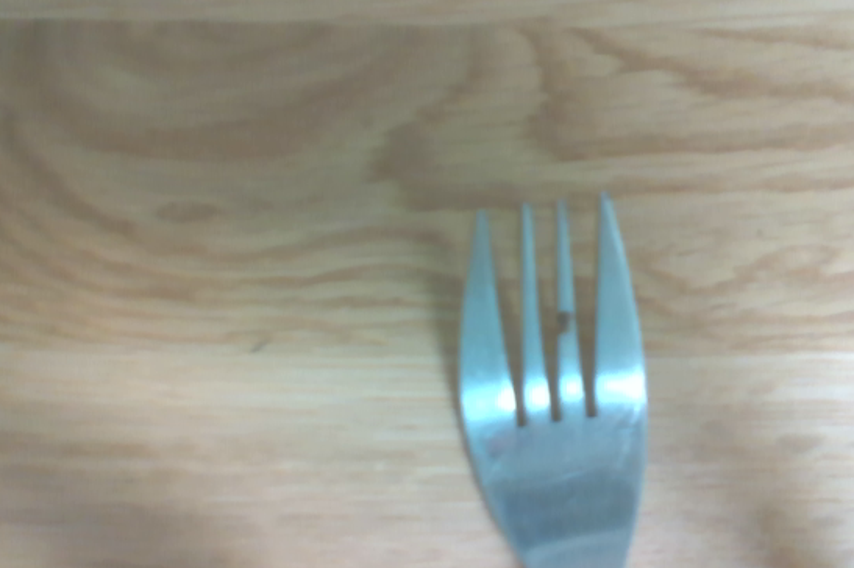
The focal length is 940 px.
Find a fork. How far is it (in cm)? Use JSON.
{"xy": [556, 423], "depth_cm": 14.6}
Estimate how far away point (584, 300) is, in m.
0.148
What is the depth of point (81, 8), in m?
0.148
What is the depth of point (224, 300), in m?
0.149
